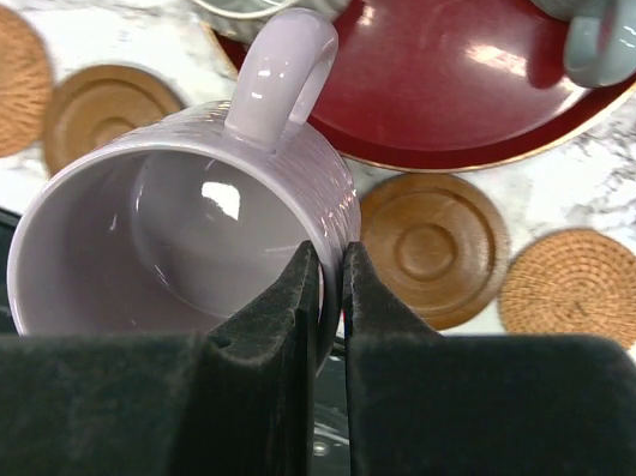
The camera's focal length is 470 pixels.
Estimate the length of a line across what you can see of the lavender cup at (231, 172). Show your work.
Actual span ≈ 9.6 cm
Endpoints: (34, 199), (342, 158)
Span in pixels = √((342 − 34)² + (199 − 158)²) = 311 px
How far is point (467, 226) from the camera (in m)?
0.306
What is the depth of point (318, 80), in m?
0.163
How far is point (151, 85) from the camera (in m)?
0.305
